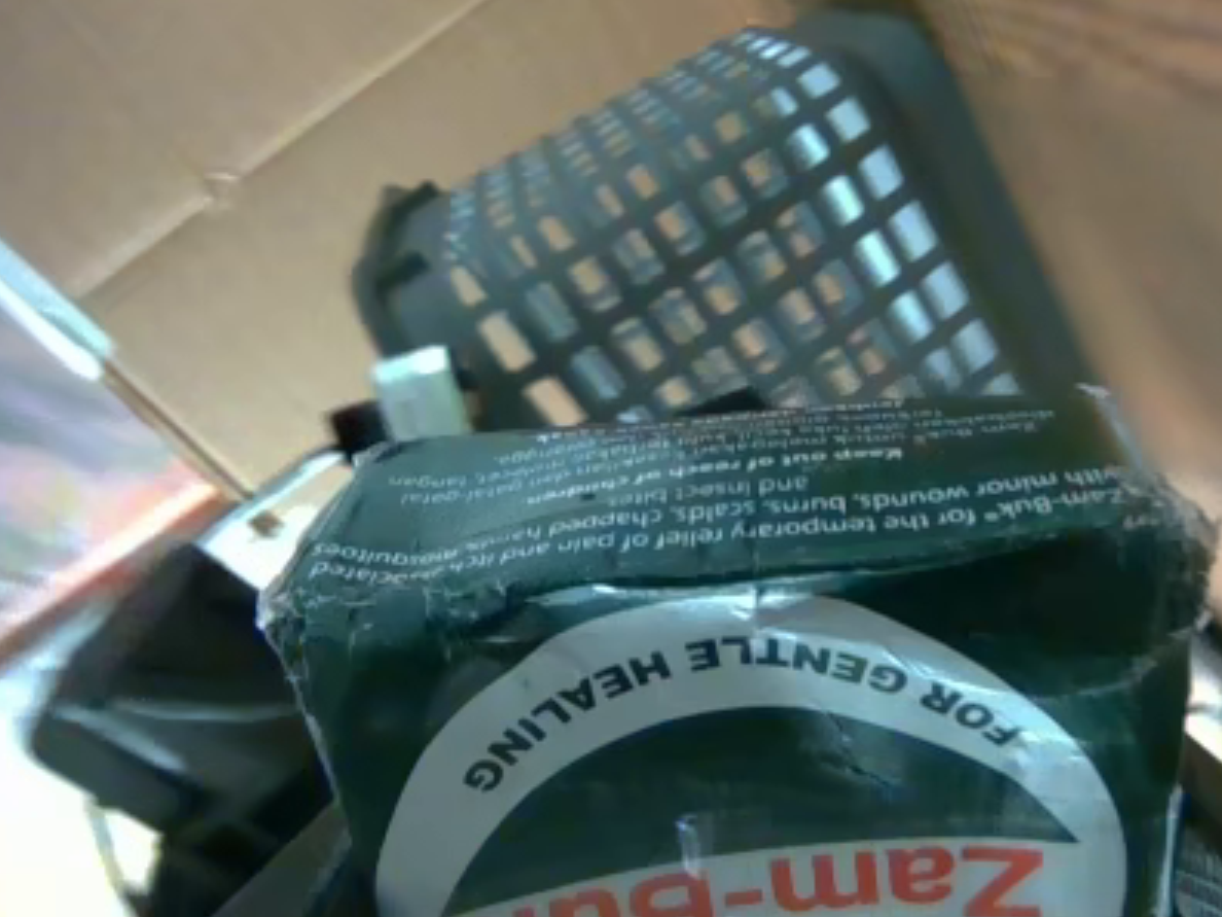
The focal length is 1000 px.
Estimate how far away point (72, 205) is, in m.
0.774
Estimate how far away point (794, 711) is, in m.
0.063
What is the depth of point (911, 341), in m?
0.495
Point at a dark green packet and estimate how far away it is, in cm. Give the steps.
Pixel: (735, 668)
Opposite edges: (300, 693), (1186, 693)
Span in pixels = 1186 - 300 = 886 px
Real span ~ 5.7 cm
Depth = focal length * real span / span in pixels = 1000 * 5.7 / 886 = 6.4 cm
